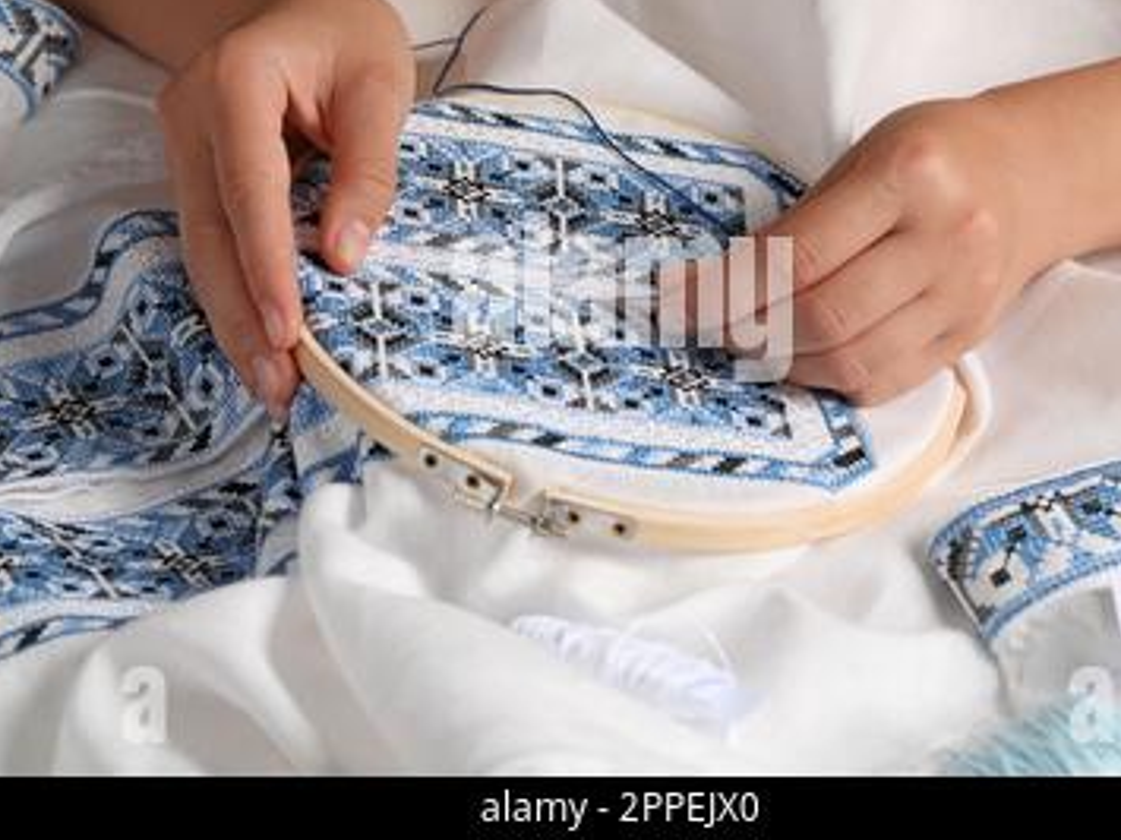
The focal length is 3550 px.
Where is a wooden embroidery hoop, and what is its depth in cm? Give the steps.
Pixel: (636, 516)
Edge pixels: (301, 371), (914, 497)
Span in the image = √((914 − 301)² + (497 − 371)²) = 626 px
Actual span ≈ 17.9 cm
Depth = focal length × actual span / span in the image = 3550 × 17.9 / 626 = 101.5 cm
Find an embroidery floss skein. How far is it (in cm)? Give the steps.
Pixel: (642, 671)
Edge pixels: (516, 620), (740, 708)
Span in the image = √((740 − 516)² + (708 − 620)²) = 241 px
Actual span ≈ 6.6 cm
Depth = focal length × actual span / span in the image = 3550 × 6.6 / 241 = 97.2 cm
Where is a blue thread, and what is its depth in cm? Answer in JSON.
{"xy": [1056, 746], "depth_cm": 96.2}
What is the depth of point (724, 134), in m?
1.177
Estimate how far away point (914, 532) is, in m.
1.049
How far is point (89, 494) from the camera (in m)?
1.083
